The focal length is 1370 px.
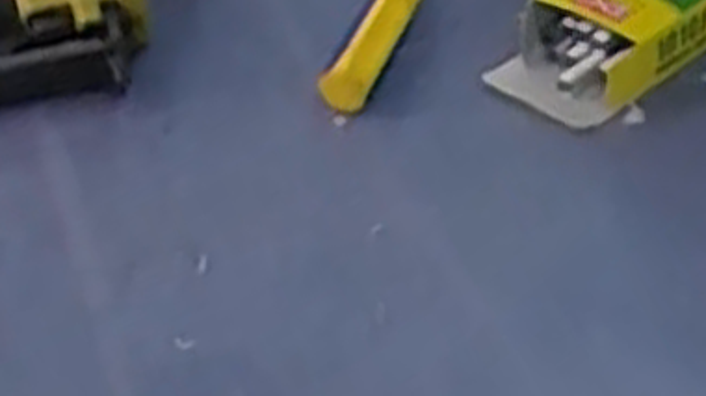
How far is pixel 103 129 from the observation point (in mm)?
734

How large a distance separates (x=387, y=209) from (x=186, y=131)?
128mm

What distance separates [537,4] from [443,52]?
2.37 inches

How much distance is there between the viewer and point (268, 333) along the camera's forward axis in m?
0.609

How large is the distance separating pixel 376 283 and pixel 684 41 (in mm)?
233

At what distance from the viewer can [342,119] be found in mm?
718

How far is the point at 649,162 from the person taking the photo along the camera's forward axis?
67.6 cm

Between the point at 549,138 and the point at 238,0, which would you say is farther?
the point at 238,0

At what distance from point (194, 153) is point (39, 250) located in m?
0.093

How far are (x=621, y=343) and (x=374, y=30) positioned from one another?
0.253 meters

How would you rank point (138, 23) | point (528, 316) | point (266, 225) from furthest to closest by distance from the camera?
point (138, 23), point (266, 225), point (528, 316)

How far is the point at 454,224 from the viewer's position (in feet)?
2.130

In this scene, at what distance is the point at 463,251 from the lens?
0.628 meters

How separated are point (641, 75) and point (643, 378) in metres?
0.223

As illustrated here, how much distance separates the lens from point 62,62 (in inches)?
28.80

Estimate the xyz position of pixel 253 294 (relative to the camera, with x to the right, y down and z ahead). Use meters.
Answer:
(-0.045, 0.044, 0.629)

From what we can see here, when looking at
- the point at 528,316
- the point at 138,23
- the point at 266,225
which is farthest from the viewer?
the point at 138,23

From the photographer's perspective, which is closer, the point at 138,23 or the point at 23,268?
the point at 23,268

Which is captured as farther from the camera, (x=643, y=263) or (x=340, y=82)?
(x=340, y=82)

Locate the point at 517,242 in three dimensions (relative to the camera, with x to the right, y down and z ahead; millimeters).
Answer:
(77, 21, 635)

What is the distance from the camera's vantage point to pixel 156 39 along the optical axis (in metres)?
0.770

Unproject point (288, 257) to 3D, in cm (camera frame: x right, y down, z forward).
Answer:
(-3.0, 2.8, 64.5)

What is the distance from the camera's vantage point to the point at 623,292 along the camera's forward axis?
59.3cm
